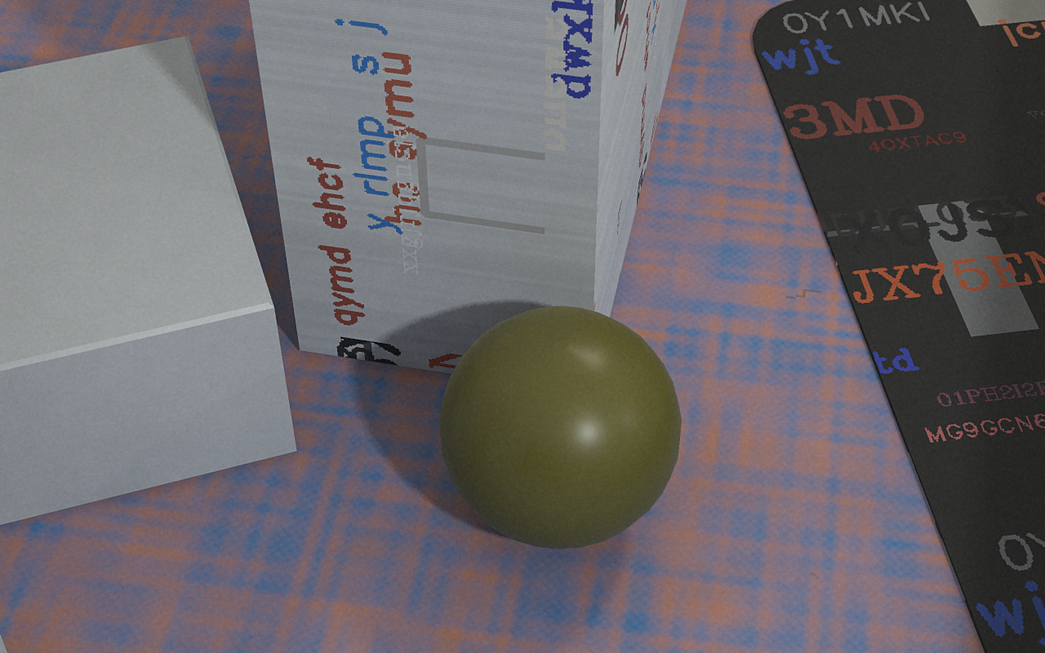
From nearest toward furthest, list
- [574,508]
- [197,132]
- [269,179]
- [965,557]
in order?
[574,508] < [965,557] < [197,132] < [269,179]

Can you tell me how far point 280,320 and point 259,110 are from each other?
0.222 feet

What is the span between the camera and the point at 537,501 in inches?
11.57

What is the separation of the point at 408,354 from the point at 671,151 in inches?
3.40

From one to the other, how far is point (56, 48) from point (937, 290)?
214mm

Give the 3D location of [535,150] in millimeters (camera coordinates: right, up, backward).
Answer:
(2, 30, -301)

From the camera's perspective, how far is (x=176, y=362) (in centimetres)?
30.8

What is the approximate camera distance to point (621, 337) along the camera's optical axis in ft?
0.989

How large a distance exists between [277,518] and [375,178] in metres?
0.066

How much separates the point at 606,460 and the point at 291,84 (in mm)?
84

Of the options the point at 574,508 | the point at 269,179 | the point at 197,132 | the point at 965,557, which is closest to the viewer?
the point at 574,508

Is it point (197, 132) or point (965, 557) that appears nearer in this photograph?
point (965, 557)

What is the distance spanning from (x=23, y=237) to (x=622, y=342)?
110mm

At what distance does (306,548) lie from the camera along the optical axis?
320 mm

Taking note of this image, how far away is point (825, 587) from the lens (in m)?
0.313

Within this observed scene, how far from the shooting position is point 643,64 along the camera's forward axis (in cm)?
35.1

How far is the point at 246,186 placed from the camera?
15.25 inches

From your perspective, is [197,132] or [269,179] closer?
[197,132]

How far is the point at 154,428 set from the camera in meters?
0.318

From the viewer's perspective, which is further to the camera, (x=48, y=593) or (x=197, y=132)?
(x=197, y=132)

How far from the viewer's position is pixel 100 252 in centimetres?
31.5

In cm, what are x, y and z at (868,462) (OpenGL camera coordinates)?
(6.5, -2.6, -33.3)

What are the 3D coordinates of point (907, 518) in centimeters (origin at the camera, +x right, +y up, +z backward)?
(7.1, -3.5, -32.4)
